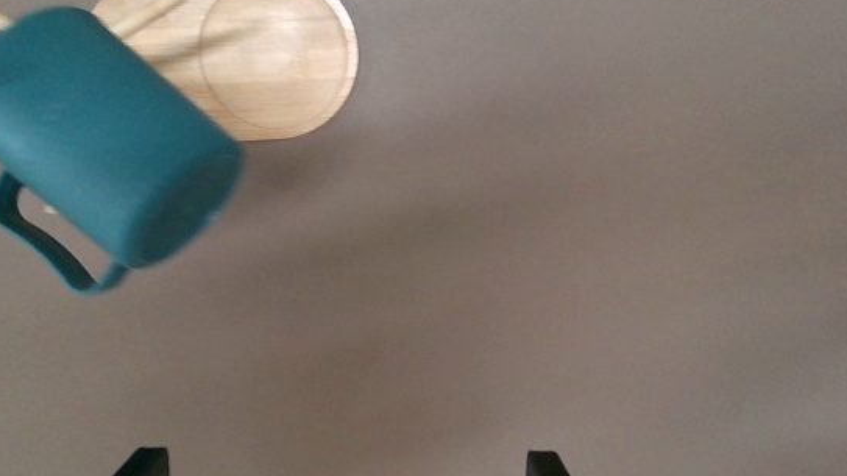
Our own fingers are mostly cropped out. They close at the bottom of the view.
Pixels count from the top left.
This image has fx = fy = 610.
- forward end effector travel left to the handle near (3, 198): 6.2 in
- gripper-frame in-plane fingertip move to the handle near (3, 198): 7.6 in to the left, then 2.6 in up
